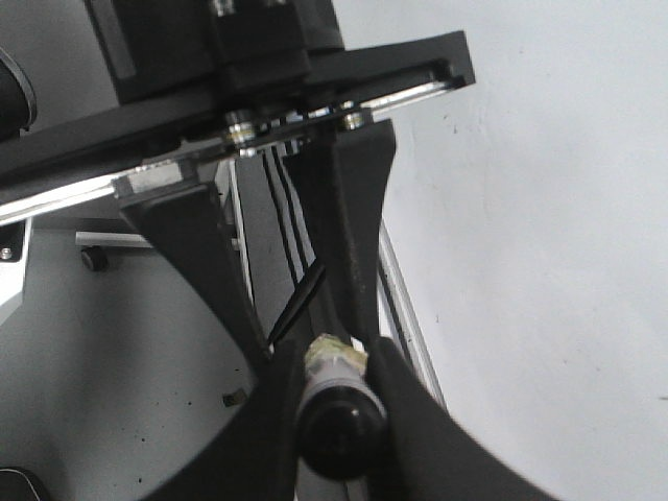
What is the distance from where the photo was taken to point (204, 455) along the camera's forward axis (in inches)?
2.75

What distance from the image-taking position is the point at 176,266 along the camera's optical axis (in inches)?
5.18

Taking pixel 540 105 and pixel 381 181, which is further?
pixel 540 105

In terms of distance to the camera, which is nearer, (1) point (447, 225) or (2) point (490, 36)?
(2) point (490, 36)

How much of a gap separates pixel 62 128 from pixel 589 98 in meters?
0.256

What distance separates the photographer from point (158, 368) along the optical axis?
45.18 inches

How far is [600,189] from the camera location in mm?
267

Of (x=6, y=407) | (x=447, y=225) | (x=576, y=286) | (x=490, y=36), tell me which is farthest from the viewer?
(x=6, y=407)

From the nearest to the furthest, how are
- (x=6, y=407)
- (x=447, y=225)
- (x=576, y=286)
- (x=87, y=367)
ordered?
(x=576, y=286) < (x=447, y=225) < (x=6, y=407) < (x=87, y=367)

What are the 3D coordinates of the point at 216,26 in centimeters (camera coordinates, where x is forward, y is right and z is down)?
(11.2, -2.6, -4.6)

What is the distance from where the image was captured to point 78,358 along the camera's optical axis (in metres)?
1.097

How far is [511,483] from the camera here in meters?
0.062

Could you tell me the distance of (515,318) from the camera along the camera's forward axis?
0.316 meters

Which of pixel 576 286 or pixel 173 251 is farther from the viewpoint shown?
pixel 576 286

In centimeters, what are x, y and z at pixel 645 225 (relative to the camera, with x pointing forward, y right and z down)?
(24.4, 14.6, -0.6)

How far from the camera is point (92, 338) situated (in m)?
1.133

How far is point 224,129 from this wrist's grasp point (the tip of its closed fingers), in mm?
70

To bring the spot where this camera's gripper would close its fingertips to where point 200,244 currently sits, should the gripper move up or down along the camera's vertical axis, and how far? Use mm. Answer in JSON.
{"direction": "up", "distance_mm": 30}

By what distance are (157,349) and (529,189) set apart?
3.446 ft

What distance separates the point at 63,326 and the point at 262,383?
120.3cm

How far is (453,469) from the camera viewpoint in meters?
0.066

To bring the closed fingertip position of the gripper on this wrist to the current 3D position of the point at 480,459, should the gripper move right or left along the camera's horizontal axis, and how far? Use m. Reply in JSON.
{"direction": "right", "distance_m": 0.018}

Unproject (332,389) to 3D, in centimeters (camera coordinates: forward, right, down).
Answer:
(8.4, -0.1, 2.5)

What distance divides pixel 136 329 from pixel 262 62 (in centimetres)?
118.1

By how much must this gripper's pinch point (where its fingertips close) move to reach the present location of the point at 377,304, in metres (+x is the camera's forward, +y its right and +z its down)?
(0.049, 0.012, -0.011)

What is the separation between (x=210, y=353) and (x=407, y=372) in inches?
46.62

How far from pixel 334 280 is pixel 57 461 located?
1.015 m
